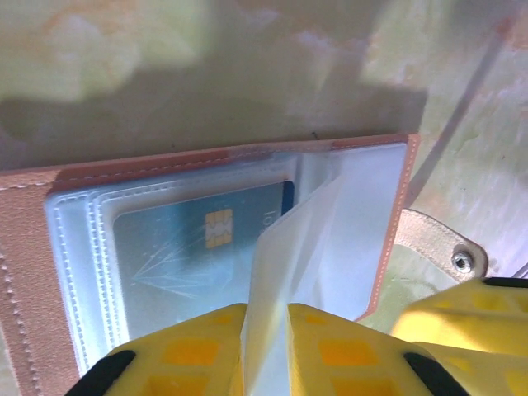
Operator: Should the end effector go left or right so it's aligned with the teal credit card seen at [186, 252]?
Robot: left
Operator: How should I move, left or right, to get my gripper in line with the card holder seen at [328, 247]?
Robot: right
